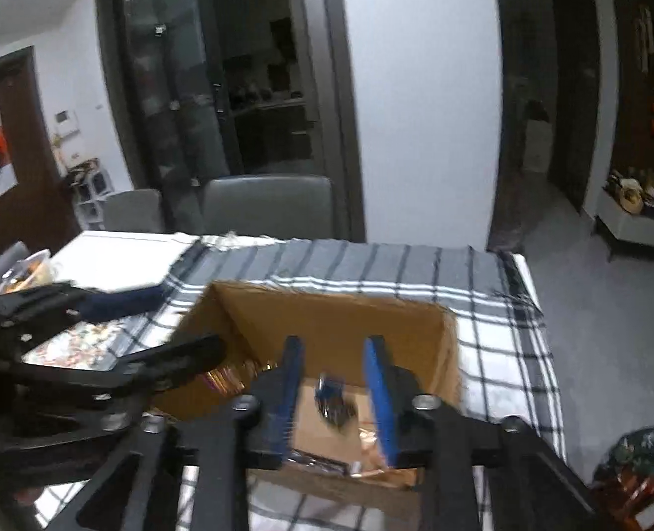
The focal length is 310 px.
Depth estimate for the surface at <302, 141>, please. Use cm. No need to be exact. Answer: I'd estimate 329 cm.
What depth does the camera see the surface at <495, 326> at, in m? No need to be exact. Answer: That's 0.39 m.
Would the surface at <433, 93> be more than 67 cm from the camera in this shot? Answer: Yes
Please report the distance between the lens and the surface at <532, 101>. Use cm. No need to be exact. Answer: 237 cm.
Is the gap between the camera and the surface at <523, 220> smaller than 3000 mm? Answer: Yes
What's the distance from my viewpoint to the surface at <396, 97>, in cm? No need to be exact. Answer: 107 cm, roughly.
